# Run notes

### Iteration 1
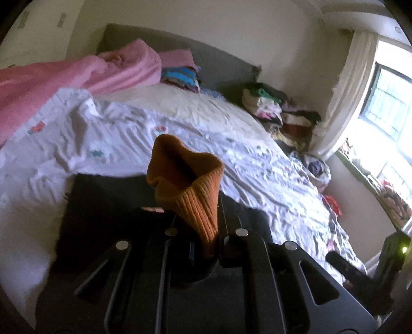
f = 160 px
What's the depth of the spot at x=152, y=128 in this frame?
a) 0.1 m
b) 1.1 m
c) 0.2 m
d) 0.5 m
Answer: d
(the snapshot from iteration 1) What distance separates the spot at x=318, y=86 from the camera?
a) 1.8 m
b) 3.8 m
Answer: a
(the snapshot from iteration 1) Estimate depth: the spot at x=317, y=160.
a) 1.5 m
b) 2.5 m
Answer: a

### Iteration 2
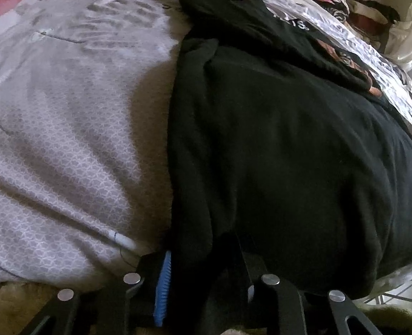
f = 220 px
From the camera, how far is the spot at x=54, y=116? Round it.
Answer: 0.1 m
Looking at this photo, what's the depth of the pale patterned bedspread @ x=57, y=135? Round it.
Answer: 0.1 m
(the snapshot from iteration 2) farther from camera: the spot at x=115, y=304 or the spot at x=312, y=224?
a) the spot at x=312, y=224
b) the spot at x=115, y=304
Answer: a
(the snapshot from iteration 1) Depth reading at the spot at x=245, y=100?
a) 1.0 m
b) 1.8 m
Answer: b
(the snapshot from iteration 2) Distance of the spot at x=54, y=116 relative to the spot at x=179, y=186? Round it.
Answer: 0.1 m
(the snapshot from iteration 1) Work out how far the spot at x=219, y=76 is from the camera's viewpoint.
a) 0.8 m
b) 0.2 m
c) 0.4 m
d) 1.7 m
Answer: d
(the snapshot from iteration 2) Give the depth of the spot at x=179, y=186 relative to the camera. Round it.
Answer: 0.1 m
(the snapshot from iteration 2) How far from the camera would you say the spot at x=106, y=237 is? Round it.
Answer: 0.1 m
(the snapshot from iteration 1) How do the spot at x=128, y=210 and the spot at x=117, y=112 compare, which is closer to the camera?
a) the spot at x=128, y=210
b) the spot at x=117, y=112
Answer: a
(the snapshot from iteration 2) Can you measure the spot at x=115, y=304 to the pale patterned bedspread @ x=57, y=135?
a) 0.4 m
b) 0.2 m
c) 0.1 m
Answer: c
